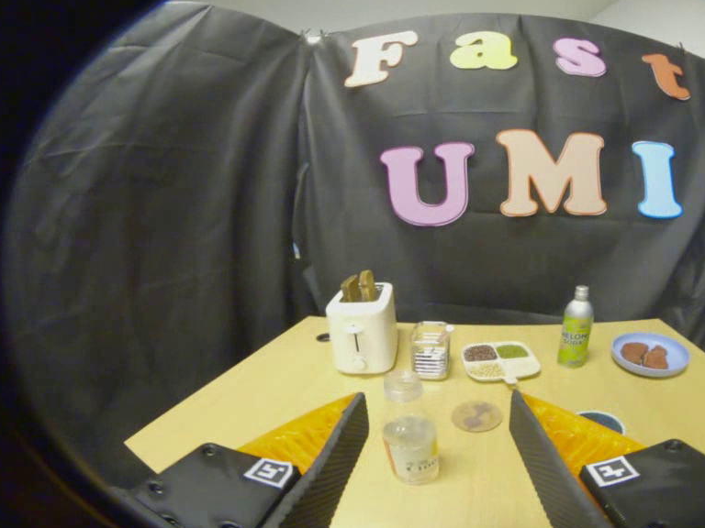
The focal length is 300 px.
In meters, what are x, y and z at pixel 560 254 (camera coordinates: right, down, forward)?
(0.632, -0.043, 0.767)

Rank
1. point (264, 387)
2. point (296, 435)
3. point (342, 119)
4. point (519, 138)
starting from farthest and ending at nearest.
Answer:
point (342, 119) > point (519, 138) > point (264, 387) > point (296, 435)

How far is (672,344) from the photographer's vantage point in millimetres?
360

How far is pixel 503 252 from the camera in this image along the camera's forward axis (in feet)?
2.79

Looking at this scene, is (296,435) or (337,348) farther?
(337,348)

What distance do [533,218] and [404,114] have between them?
0.61m

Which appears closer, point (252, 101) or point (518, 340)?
point (518, 340)

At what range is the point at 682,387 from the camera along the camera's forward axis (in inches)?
9.76

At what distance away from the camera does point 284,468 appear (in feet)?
0.23

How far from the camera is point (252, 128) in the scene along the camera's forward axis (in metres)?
0.90

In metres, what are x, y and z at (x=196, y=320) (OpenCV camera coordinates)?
(-0.472, 0.170, 0.784)

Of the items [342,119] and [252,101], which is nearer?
[252,101]

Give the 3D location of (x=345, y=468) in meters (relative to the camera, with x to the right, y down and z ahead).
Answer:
(-0.011, 0.093, 0.096)

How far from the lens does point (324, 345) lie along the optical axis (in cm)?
78.8

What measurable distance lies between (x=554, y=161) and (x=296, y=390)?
3.305 ft

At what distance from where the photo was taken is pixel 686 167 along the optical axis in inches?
19.11

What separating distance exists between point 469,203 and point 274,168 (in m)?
0.68

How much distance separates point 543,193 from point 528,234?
159 mm

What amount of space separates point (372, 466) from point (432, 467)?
0.324 ft

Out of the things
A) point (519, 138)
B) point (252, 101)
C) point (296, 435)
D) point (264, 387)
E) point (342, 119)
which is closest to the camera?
point (296, 435)

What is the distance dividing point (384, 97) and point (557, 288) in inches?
38.76

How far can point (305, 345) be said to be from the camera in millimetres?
795

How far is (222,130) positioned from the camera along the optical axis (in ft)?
2.70
